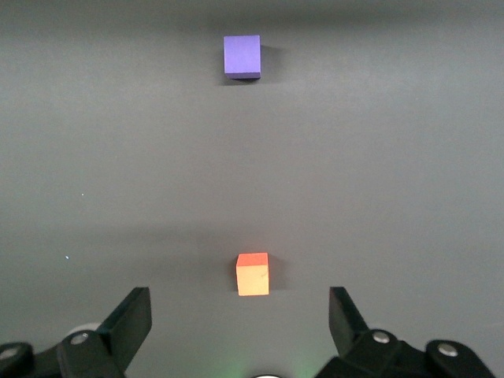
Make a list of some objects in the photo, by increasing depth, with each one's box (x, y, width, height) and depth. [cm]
purple cube: [224, 35, 37, 44]; 51.4 cm
orange cube: [236, 253, 33, 43]; 58.8 cm

